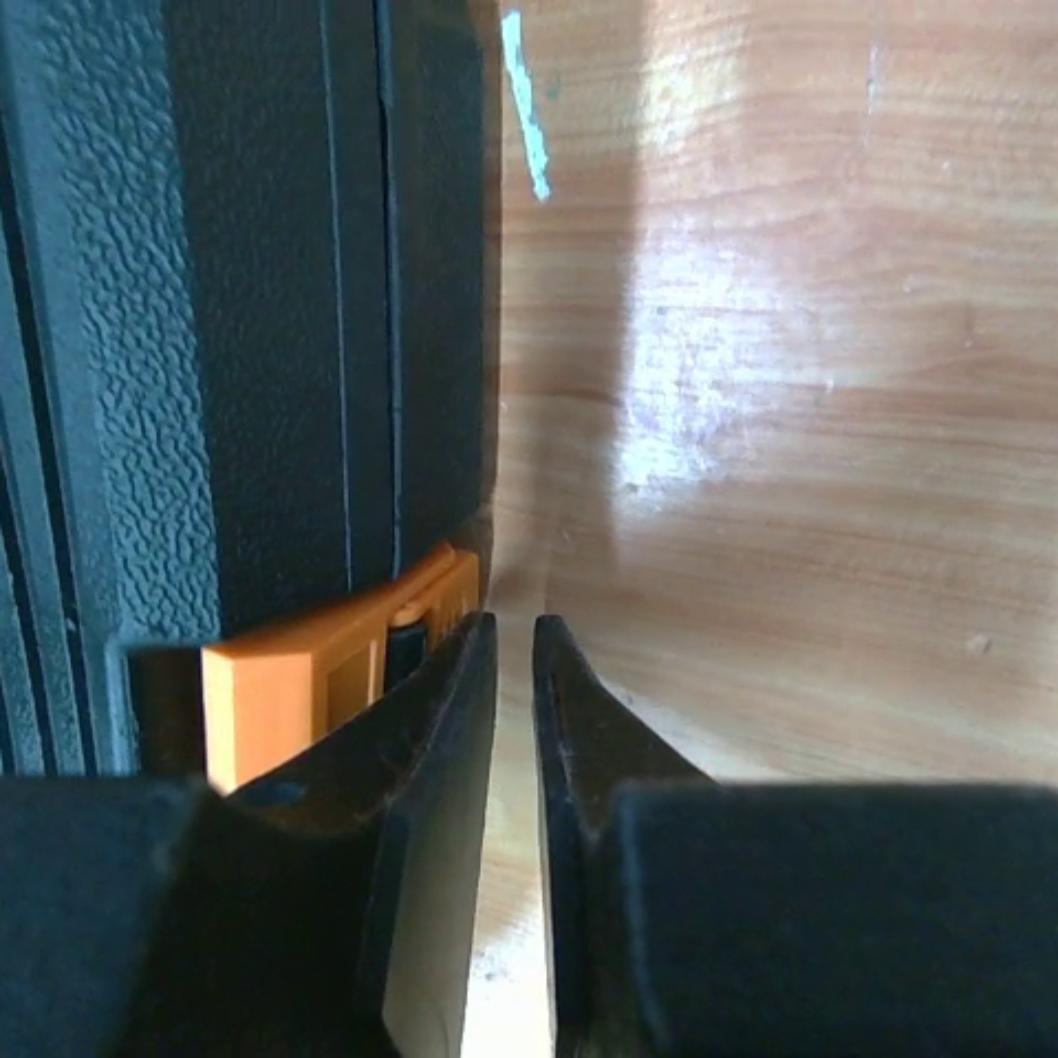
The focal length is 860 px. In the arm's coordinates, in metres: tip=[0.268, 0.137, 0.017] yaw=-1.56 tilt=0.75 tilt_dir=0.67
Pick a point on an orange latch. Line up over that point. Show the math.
Orange latch: pixel (283, 684)
Where the gripper would land: (527, 626)
Gap right in the picture ≈ -0.004 m
Gap up in the picture ≈ 0.012 m (as if seen from straight overhead; perspective puts the point's pixel below the landing spot)
Picture right, in the arm's axes = (cos(yaw), sin(yaw)) = (cos(-1.56), sin(-1.56)) = (0.011, -1.000)
Picture up, in the arm's axes = (-sin(yaw), cos(yaw)) = (1.000, 0.011)
Move = gap right · picture right + gap up · picture up = -0.004 · (0.011, -1.000) + 0.012 · (1.000, 0.011) = (0.012, 0.004) m
Goal = tip + move = (0.268, 0.137) + (0.012, 0.004) = (0.280, 0.141) m
Distance to move = √(0.012² + 0.004²) = 0.013 m
Lined up before the move (within 0.02 m)? 0.013 < 0.02, so yes
